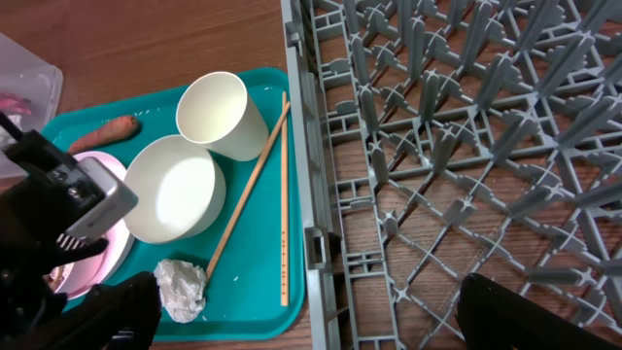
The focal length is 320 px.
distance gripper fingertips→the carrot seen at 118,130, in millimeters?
About 416 mm from the carrot seen at 118,130.
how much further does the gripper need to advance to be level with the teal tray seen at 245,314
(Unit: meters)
That'd be 0.159 m.
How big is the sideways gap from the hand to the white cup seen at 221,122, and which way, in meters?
Probably 0.097 m left.
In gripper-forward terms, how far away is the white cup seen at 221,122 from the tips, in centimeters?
Approximately 26.5 cm.
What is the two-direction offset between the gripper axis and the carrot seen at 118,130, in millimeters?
Move the gripper 253 mm left and 49 mm down.
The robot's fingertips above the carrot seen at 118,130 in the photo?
No.
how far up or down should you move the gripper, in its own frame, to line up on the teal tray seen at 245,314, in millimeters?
Move the gripper 192 mm down.
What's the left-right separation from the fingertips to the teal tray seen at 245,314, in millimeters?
Estimate: 65 mm left.
